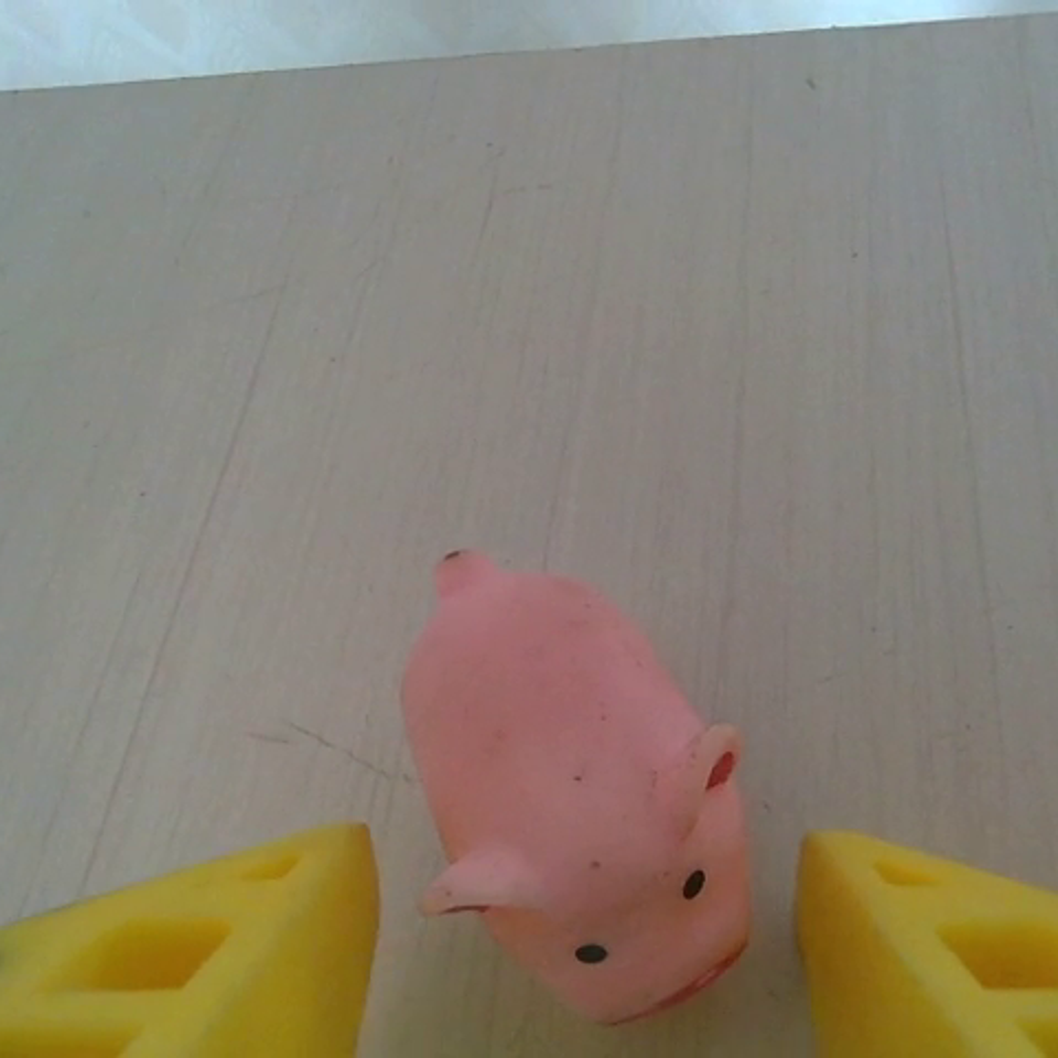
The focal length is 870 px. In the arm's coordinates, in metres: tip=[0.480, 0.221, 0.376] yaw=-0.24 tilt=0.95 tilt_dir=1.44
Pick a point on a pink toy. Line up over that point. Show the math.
Pink toy: at (578, 783)
Spot straight below the gripper: (586, 871)
Error right in the image ≈ 0.002 m
Error up in the image ≈ 0.006 m
Image right, in the arm's axes = (cos(yaw), sin(yaw)) = (cos(-0.24), sin(-0.24)) = (0.971, -0.238)
Image up, in the arm's axes = (-sin(yaw), cos(yaw)) = (0.238, 0.971)
Move = error right * image right + error up * image up = 0.002 * (0.971, -0.238) + 0.006 * (0.238, 0.971) = (0.003, 0.005) m
New position = tip + move = (0.480, 0.221) + (0.003, 0.005) = (0.483, 0.226) m
Distance to move = sqrt(0.003^2 + 0.005^2) = 0.006 m
Lined up before the move (within 0.02 m)? 0.006 < 0.02, so yes
